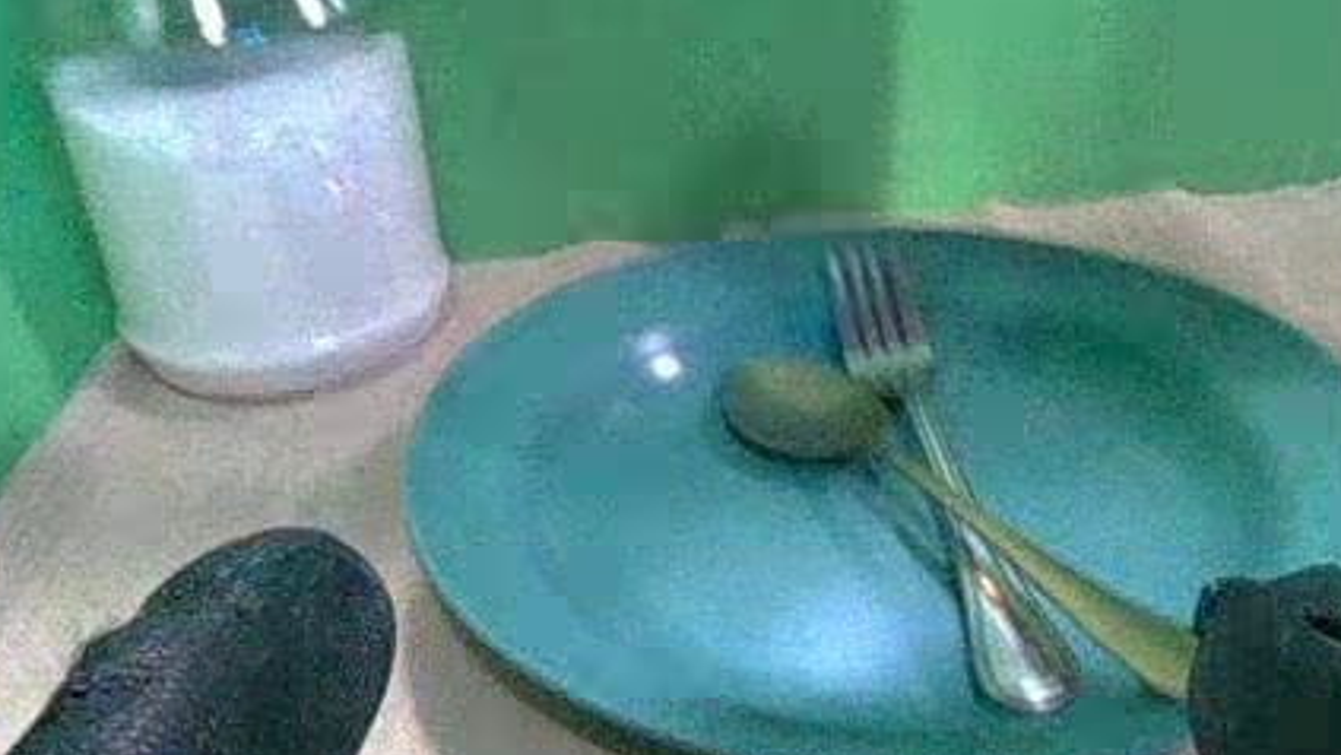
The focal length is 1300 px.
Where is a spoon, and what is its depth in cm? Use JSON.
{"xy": [790, 407], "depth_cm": 31.9}
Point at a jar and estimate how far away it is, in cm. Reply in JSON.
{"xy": [229, 80], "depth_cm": 34.6}
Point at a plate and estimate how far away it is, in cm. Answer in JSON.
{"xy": [749, 607], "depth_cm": 28.1}
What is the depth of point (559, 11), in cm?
42.9
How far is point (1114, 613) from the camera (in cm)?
25.9
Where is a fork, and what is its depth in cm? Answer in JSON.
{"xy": [1025, 667], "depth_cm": 25.4}
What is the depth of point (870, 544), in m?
0.29
